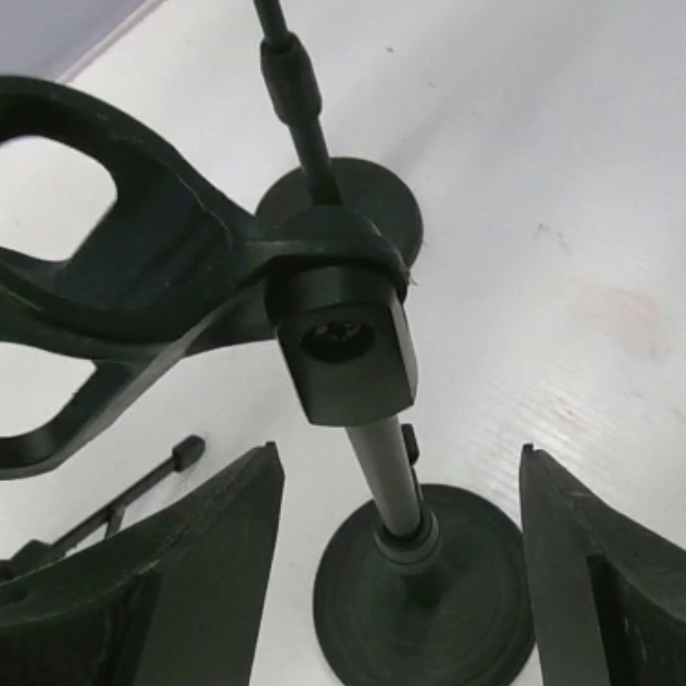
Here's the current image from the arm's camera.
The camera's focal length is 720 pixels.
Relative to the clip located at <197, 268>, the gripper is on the right.
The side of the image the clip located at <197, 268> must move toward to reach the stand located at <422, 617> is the right.
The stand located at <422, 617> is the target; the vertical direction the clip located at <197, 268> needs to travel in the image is down.
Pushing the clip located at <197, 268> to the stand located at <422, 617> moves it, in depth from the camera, farther
